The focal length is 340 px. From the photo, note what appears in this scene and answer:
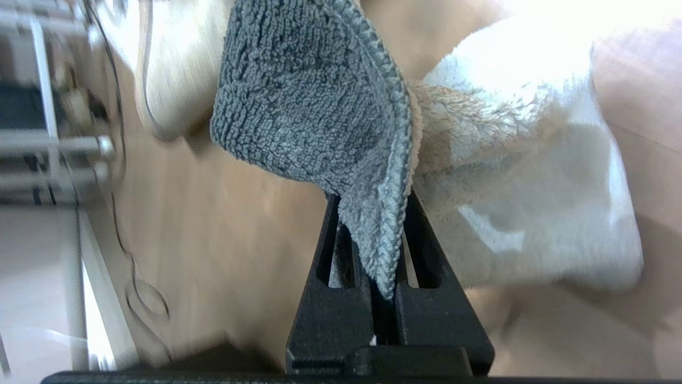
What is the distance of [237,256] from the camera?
60.6 cm

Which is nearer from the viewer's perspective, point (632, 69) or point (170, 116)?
point (632, 69)

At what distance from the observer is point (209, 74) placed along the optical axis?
0.459 meters

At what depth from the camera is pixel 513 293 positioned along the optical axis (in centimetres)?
29.0

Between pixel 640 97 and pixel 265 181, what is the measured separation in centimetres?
42.7

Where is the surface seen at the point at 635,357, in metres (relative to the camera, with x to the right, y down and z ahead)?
(0.202, 0.112, 0.232)

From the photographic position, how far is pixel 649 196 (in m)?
0.216

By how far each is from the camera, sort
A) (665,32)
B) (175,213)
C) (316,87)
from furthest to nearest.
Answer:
(175,213) > (665,32) > (316,87)

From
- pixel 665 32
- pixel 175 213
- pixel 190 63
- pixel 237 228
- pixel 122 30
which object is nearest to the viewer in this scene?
pixel 665 32

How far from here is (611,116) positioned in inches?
8.89

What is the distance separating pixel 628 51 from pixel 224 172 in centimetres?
54.2

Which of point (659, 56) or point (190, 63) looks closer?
point (659, 56)

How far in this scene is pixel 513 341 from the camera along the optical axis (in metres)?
0.292

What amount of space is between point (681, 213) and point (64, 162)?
1.642 meters

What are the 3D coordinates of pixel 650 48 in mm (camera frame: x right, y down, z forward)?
(190, -89, 207)

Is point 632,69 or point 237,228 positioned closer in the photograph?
point 632,69

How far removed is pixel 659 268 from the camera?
0.713 feet

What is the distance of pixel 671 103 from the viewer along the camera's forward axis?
0.669 ft

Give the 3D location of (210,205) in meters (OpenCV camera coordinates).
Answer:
(-0.249, 0.022, 0.653)

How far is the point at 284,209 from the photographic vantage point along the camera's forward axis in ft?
1.612

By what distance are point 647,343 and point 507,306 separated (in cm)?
9.1

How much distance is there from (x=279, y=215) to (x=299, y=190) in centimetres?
6.0

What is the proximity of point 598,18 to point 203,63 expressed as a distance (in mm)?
420
